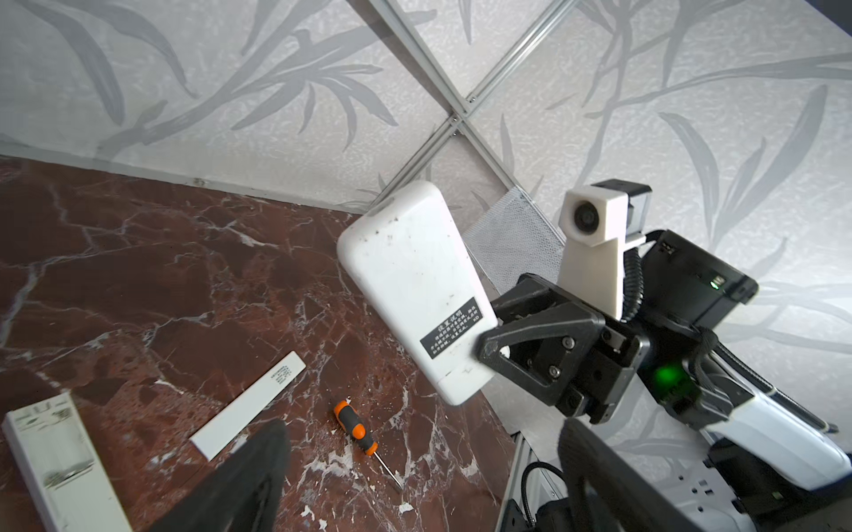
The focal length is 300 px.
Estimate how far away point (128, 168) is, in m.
0.423
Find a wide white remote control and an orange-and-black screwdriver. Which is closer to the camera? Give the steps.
Wide white remote control: at (415, 290), depth ≈ 14.6 cm
Orange-and-black screwdriver: at (355, 428), depth ≈ 41.3 cm
Comparison: 14.6 < 41.3
Closer: wide white remote control
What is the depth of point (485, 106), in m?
0.804
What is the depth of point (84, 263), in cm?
31.2
